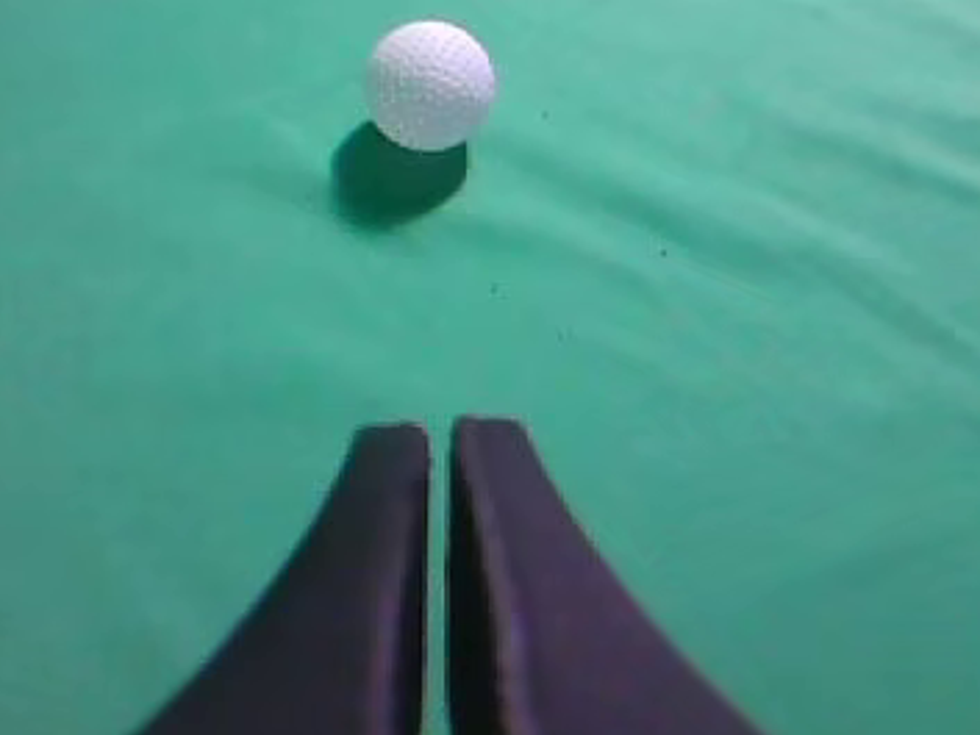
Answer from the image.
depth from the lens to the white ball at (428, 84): 40.3 cm.
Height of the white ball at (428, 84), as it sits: 3.9 cm.
